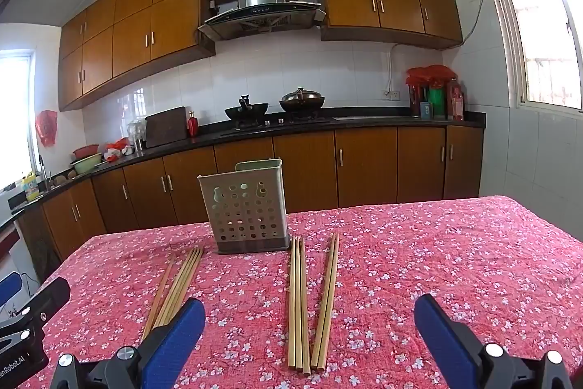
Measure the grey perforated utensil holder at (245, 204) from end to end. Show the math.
Physical span ~ 15.1 cm
Edge pixels: (238, 163), (248, 252)
Span in pixels = sqrt((248 - 238)**2 + (252 - 163)**2) = 90 px
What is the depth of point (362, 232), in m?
0.443
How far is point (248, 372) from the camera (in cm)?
20.4
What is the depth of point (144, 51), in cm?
120.4
